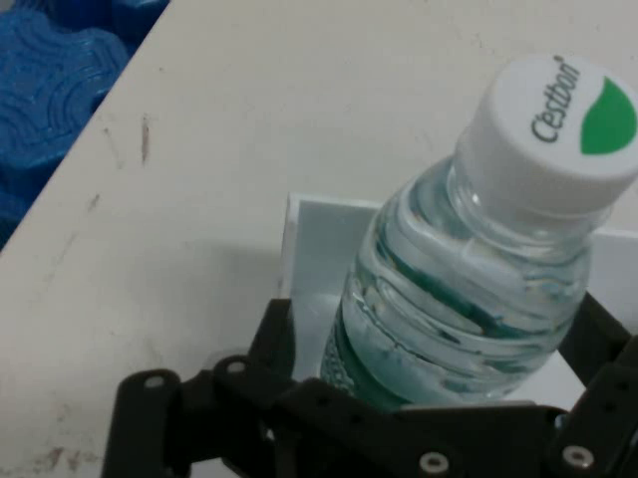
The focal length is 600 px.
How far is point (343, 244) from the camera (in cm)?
24.9
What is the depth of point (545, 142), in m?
0.107
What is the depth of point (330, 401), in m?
0.113
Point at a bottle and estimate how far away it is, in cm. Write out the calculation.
Position in the image: (464, 291)
Edges: (396, 194), (586, 281)
Apparent size = sqrt((586 - 396)^2 + (281 - 194)^2) = 209 px
Real size: about 4.8 cm
Distance from the camera = focal length * real size / apparent size = 600 * 4.8 / 209 = 13.8 cm
